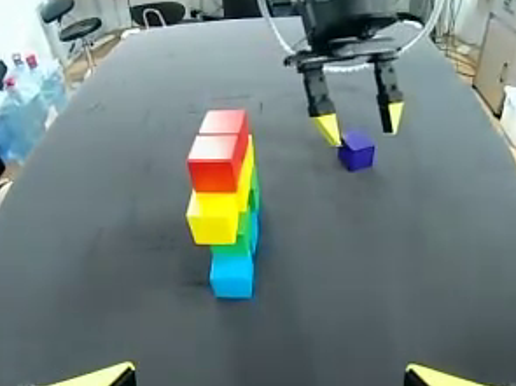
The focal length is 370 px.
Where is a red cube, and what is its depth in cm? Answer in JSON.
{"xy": [214, 159], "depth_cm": 23.8}
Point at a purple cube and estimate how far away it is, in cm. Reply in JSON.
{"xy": [359, 149], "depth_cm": 37.3}
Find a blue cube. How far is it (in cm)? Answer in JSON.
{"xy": [230, 271], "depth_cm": 28.5}
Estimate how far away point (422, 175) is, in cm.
38.7
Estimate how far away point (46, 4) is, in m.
1.958
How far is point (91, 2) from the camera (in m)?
2.534
